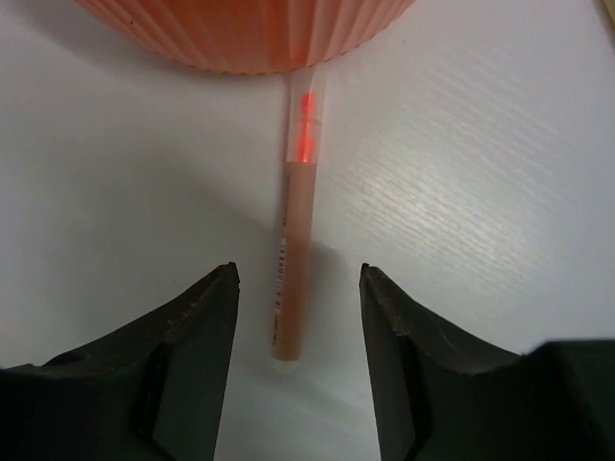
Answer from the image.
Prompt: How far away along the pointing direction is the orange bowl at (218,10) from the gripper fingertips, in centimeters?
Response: Approximately 1.7 cm.

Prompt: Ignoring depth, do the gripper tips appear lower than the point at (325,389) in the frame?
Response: No.

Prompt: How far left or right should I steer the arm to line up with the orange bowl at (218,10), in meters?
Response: My estimate is 0.015 m to the left.

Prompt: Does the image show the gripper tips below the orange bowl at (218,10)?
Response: Yes.

